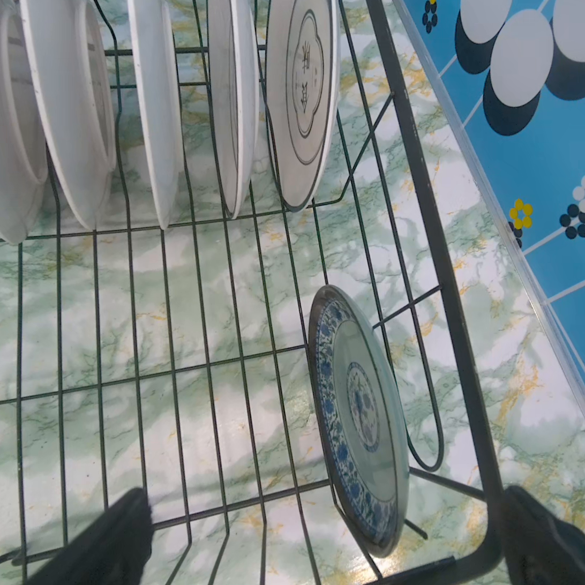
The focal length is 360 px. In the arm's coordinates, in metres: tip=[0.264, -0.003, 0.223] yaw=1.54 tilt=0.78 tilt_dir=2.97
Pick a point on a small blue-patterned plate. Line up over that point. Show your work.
Small blue-patterned plate: at (360, 417)
Spot straight below the gripper: (279, 451)
Error right in the picture ≈ 0.042 m
Error up in the picture ≈ 0.024 m
Picture right, in the arm's axes = (cos(yaw), sin(yaw)) = (cos(1.54), sin(1.54)) = (0.031, 1.000)
Picture up, in the arm's axes = (-sin(yaw), cos(yaw)) = (-1.000, 0.031)
Move = error right × picture right + error up × picture up = 0.042 × (0.031, 1.000) + 0.024 × (-1.000, 0.031) = (-0.023, 0.043) m
Target = tip + move = (0.264, -0.003) + (-0.023, 0.043) = (0.241, 0.040) m
Distance to move = √((-0.023)² + 0.043²) = 0.049 m
Lined up before moving (within 0.02 m)? 0.049 ≥ 0.02, so no
